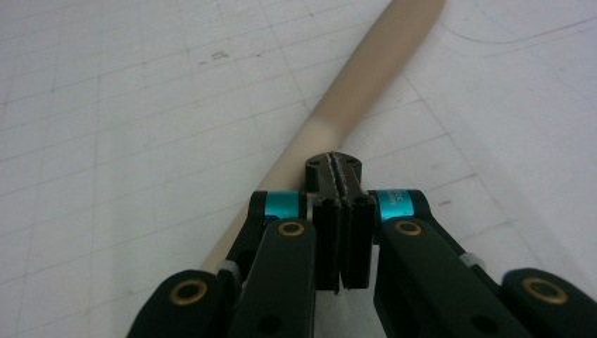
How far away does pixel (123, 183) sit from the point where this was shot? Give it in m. 0.122 metres
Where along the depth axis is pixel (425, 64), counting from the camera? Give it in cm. 14.0 centimetres
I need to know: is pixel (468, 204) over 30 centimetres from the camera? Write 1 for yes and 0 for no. 0
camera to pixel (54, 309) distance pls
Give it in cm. 10.0 centimetres
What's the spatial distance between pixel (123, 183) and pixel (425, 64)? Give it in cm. 14.1 centimetres
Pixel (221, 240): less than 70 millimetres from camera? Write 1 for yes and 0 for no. 0
